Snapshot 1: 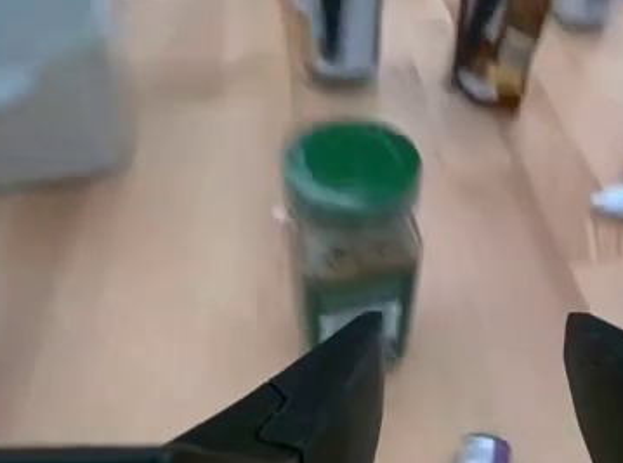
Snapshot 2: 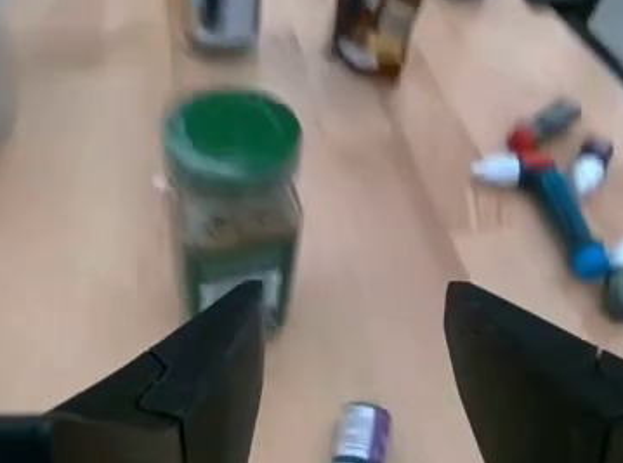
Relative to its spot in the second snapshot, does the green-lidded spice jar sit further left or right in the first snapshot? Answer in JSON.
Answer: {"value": "right"}
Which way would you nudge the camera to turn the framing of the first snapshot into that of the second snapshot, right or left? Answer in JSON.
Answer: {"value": "right"}
